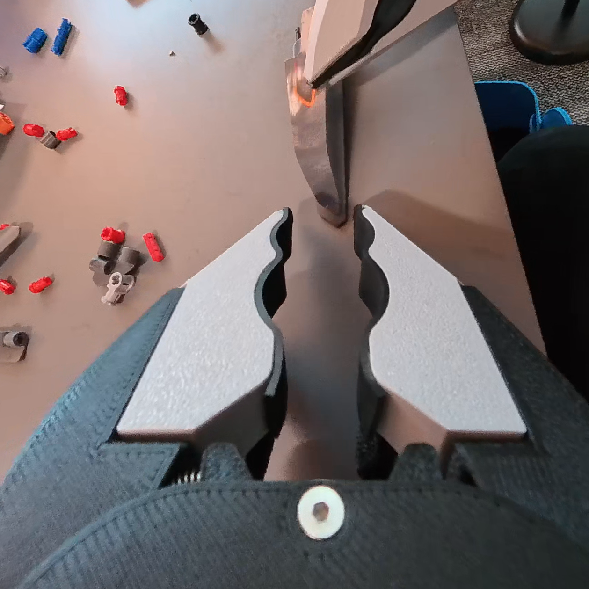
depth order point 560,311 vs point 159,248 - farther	Point 560,311
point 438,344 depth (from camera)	8 centimeters
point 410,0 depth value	11 centimeters
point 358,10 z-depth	11 centimeters
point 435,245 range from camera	14 centimeters
